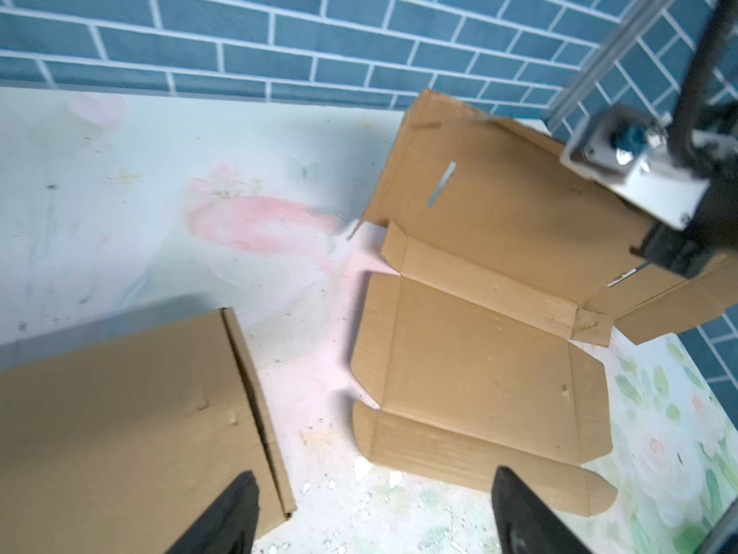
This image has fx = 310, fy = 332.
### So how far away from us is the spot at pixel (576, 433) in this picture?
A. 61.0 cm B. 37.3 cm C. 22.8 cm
B

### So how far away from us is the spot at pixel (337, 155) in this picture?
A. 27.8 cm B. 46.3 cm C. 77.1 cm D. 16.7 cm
B

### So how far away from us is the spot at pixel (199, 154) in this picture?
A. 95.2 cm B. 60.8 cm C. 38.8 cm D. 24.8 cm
C

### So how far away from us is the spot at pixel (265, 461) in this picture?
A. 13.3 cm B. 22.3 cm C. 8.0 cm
B

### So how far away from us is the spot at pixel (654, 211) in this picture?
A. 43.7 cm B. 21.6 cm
B

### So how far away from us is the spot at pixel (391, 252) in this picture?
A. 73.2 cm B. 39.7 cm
B

